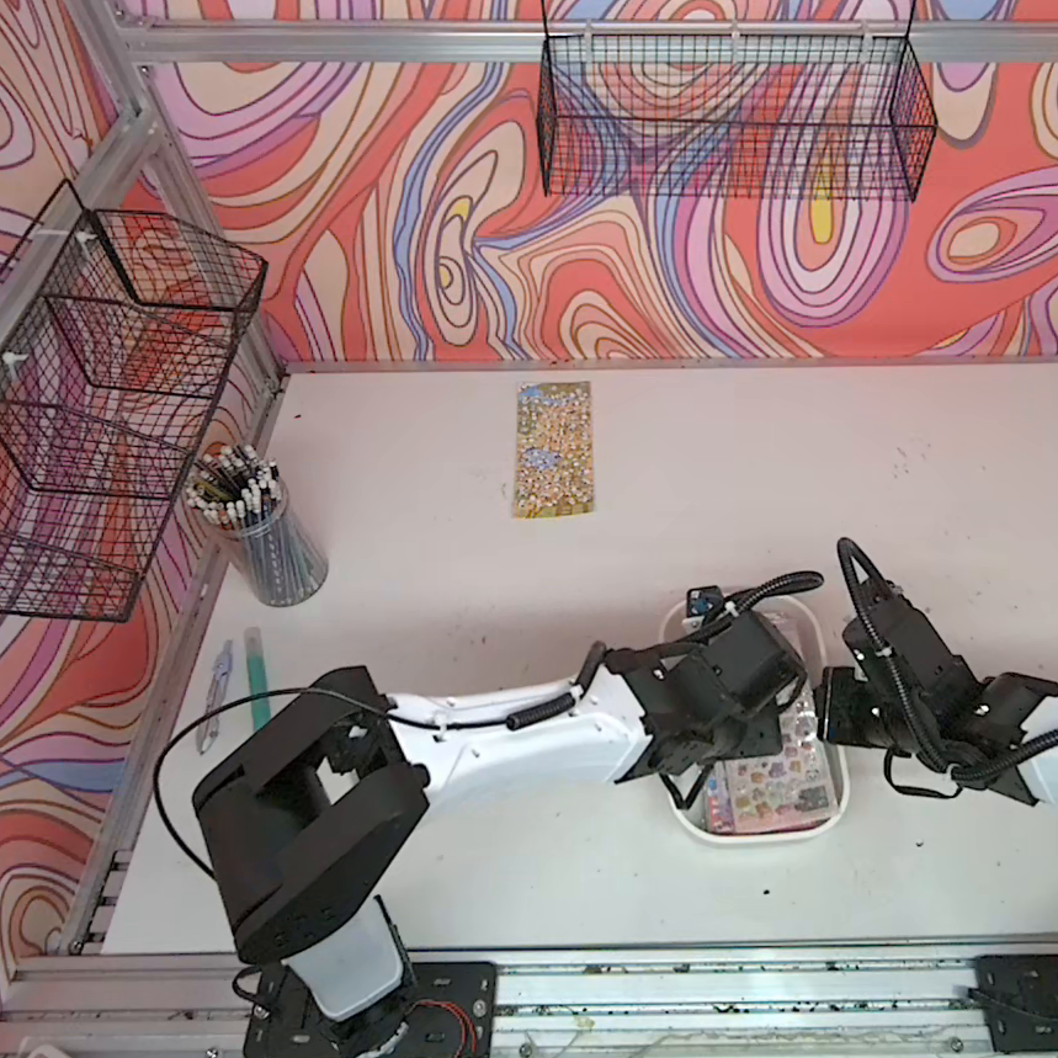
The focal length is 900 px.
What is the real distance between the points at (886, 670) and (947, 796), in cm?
13.3
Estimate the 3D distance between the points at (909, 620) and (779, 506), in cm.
41.5
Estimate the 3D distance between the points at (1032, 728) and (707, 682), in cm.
22.3
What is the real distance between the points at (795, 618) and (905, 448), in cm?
32.3
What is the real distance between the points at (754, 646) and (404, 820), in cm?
29.9
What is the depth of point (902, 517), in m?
1.074
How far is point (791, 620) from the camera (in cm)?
93.4
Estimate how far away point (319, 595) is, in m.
1.002
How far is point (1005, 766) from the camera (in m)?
0.610
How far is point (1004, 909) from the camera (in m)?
0.808
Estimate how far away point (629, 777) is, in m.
0.602
